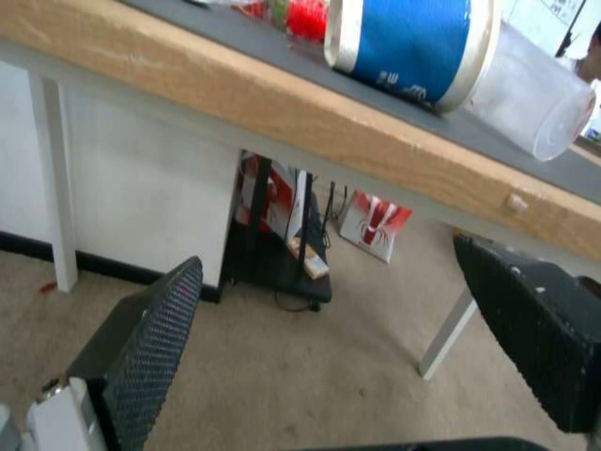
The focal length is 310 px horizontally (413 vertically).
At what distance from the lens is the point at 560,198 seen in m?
0.173

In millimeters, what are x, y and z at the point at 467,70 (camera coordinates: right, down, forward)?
(121, -87, 217)

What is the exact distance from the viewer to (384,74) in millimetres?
220

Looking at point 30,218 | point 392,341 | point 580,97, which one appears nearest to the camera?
point 580,97

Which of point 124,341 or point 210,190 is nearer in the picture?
point 124,341

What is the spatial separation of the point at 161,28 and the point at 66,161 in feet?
2.617

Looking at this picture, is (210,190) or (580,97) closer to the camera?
(580,97)

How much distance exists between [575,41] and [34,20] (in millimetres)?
3414

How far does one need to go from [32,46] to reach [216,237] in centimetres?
81.0

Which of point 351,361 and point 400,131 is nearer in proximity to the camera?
point 400,131

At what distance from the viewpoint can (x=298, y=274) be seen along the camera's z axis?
1.144 meters

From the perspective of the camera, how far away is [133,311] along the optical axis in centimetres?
8.3

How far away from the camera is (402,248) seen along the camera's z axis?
5.700 feet

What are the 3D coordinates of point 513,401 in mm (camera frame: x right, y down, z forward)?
(836, 500, 1179)

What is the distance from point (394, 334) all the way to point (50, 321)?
44.29 inches

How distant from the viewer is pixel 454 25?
20.7 centimetres

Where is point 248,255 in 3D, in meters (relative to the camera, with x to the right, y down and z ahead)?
(-0.187, 0.067, 1.087)

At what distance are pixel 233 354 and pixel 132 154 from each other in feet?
1.668

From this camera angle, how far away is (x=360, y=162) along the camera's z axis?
6.22 inches

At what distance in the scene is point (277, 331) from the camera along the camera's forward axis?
3.364ft

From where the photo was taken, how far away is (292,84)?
15.0 cm

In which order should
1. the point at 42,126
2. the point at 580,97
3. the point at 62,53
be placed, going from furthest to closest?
the point at 42,126
the point at 580,97
the point at 62,53

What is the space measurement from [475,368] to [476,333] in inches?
8.51
